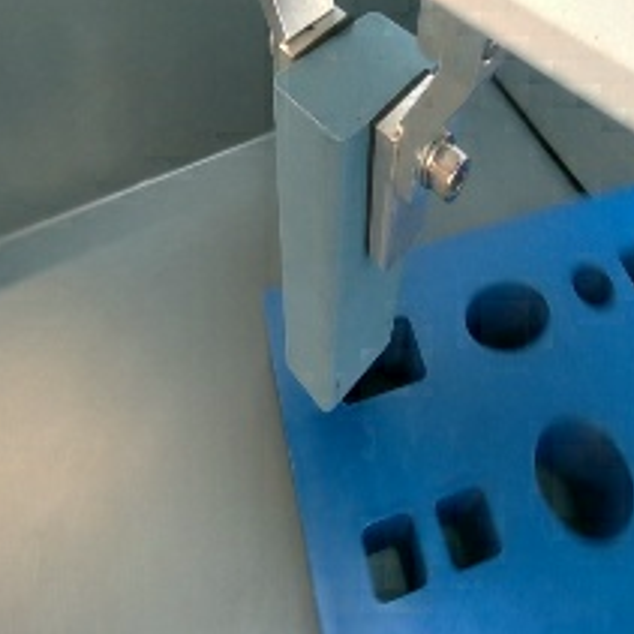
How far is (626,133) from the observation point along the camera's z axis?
1.025 feet

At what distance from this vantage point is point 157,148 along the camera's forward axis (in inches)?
13.39

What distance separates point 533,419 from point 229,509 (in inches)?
6.10

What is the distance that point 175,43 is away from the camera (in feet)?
1.012

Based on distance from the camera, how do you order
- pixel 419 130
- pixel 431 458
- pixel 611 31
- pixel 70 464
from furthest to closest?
pixel 70 464, pixel 431 458, pixel 419 130, pixel 611 31

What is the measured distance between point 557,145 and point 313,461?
0.894 feet

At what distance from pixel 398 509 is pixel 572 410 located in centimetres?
9.1

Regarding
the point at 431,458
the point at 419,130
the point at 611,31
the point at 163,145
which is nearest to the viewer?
the point at 611,31

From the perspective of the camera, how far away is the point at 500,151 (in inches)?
14.06

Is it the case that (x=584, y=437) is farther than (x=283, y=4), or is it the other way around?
(x=584, y=437)

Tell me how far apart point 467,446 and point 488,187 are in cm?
18.5

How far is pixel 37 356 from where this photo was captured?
0.287m

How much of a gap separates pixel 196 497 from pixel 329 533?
0.089 metres

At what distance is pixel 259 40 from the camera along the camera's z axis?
329 mm

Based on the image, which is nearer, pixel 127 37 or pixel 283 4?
pixel 283 4

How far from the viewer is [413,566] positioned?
8.48 inches

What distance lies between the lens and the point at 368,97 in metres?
0.118

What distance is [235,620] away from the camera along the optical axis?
22.7 centimetres

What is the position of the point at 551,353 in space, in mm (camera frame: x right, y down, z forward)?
(116, 13, 228)

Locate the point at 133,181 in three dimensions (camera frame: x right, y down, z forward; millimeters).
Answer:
(-134, -75, 344)

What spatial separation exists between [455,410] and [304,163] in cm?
13.1

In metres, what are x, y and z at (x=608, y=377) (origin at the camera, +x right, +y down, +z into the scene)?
(0.141, 0.022, 0.223)

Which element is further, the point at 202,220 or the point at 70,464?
the point at 202,220
